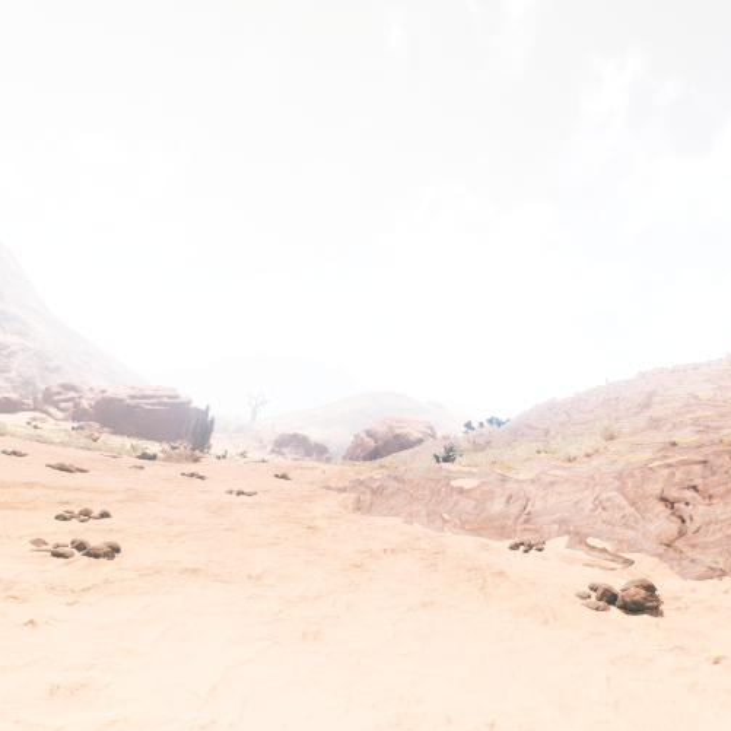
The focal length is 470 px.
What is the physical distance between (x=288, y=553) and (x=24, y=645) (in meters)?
3.05

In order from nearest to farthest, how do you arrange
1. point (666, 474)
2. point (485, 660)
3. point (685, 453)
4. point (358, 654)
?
point (358, 654)
point (485, 660)
point (666, 474)
point (685, 453)

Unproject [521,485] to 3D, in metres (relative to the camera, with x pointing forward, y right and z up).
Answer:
(7.82, 2.59, -2.04)

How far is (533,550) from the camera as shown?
19.6 feet

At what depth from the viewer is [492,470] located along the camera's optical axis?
28.6ft

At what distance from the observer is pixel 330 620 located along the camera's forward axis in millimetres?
3156

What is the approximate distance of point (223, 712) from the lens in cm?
183

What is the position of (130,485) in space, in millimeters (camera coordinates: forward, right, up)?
(7706, -4005, -2072)

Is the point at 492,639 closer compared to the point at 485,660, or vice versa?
the point at 485,660

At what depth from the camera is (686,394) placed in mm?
10621

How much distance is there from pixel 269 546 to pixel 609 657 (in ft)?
11.1

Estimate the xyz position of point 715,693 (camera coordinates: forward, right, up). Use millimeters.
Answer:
(2610, 1960, -1855)

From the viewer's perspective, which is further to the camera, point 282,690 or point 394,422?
point 394,422

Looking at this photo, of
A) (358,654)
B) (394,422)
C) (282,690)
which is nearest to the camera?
(282,690)

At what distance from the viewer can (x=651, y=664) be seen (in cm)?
297

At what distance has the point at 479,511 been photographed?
24.7ft

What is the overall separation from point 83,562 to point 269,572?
1500 mm

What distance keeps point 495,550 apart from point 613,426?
5214 millimetres

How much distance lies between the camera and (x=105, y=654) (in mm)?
2079

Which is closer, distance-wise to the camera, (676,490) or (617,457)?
(676,490)

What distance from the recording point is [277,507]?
25.9 feet

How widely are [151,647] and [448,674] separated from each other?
1608 millimetres

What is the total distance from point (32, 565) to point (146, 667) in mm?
1697
